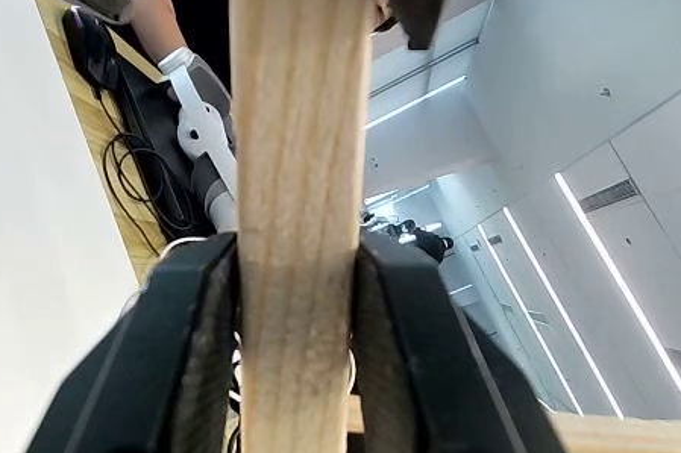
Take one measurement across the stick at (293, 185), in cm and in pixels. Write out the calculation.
Real size ≈ 2.2 cm
Endpoints: (239, 186), (361, 185)
Apparent size = √((361 - 239)² + (186 - 185)²) = 122 px
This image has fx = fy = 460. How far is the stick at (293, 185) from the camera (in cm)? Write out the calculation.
Distance = focal length · real size / apparent size = 460 · 2.2 / 122 = 8.3 cm
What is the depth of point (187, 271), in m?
0.079
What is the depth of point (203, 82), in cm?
65.4
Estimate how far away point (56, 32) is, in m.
0.498
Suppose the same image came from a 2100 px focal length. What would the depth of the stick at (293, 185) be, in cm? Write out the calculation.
Distance = focal length · real size / apparent size = 2100 · 2.2 / 122 = 37.9 cm
